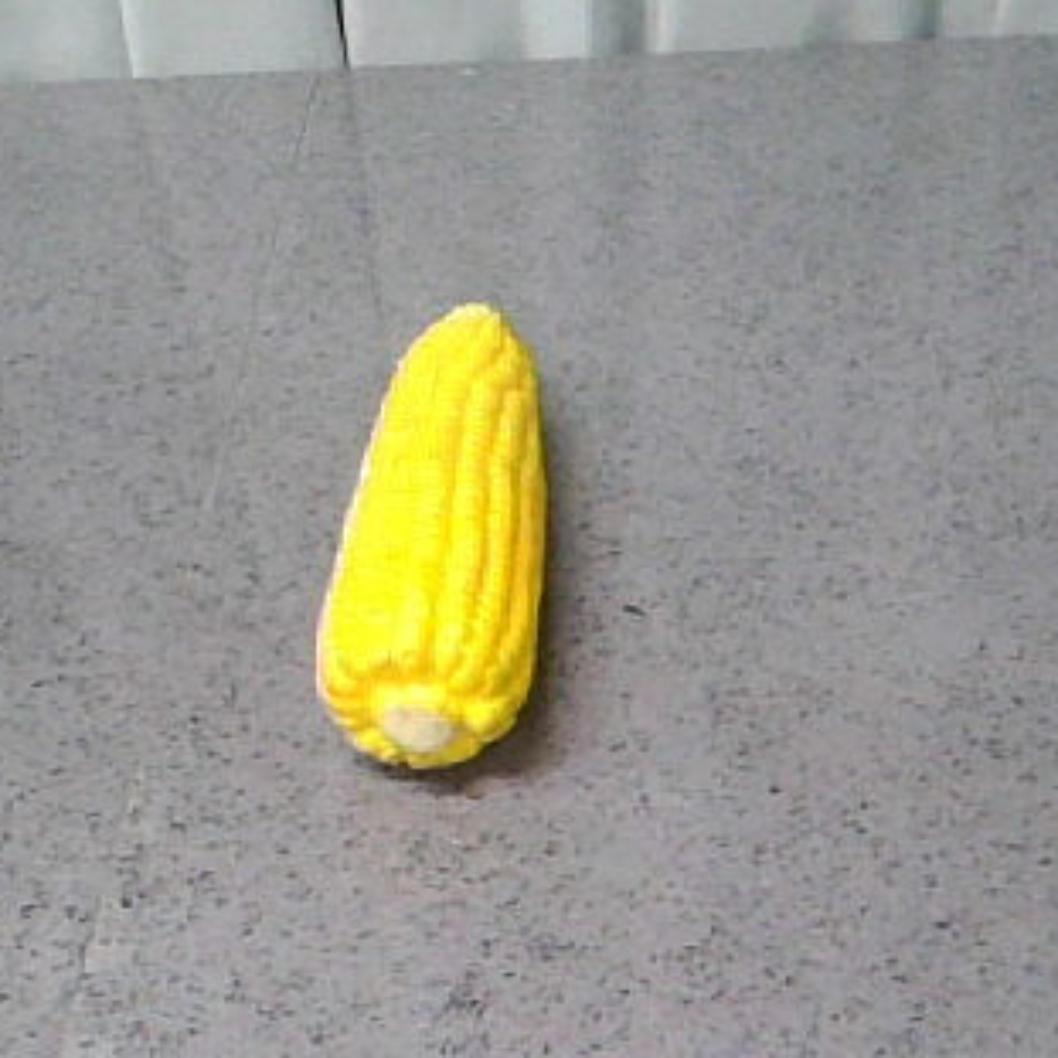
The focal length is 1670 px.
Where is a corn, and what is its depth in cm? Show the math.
Pixel: (426, 634)
Endpoints: (345, 527), (541, 546)
Apparent span = sqrt((541 - 345)^2 + (546 - 527)^2) = 197 px
True span ≈ 4.8 cm
Depth = focal length * true span / apparent span = 1670 * 4.8 / 197 = 40.7 cm
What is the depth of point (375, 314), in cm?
56.1
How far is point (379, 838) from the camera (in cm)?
39.0
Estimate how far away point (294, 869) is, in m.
0.385
